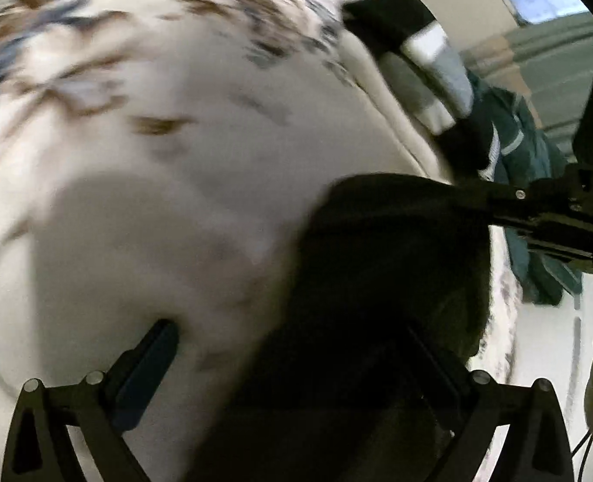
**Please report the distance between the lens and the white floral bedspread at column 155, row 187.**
Depth: 117 millimetres.

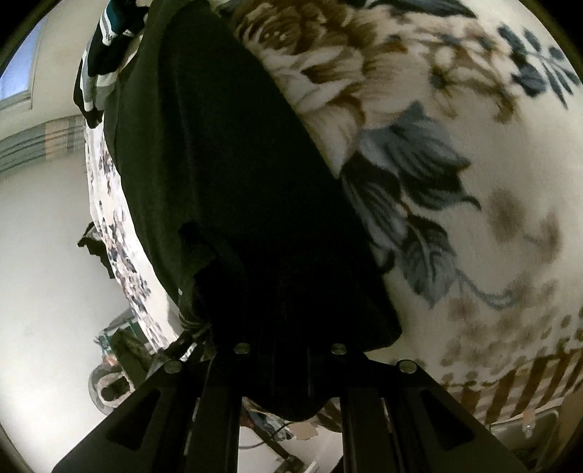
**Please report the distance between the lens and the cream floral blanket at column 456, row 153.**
Depth: 78 millimetres.

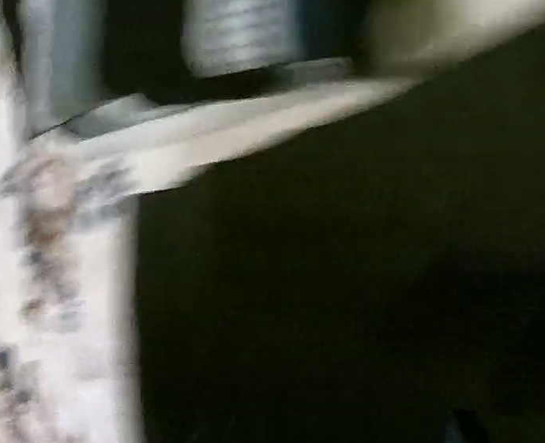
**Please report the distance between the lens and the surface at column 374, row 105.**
Depth: 196 millimetres.

